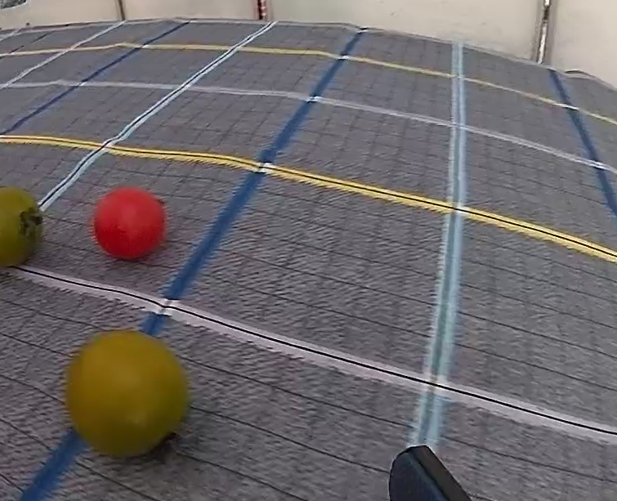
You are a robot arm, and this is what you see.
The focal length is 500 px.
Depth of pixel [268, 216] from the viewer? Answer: Around 0.236 metres
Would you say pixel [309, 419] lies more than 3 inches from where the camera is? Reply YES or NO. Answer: YES
